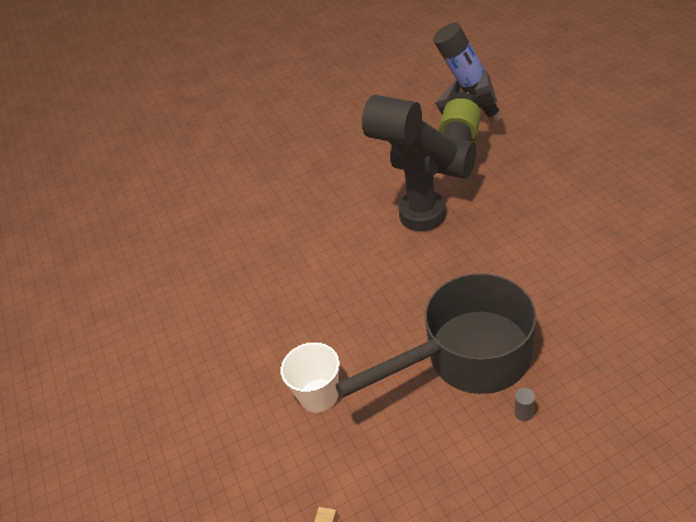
The block at (326, 521) has a depth from the camera of 95.1 cm.
The distance of the cup at (312, 373) from the spot at pixel (684, 262) is about 67.5 cm.
Of the bottle at (462, 63) and the cup at (312, 373), nearest the camera position is the cup.
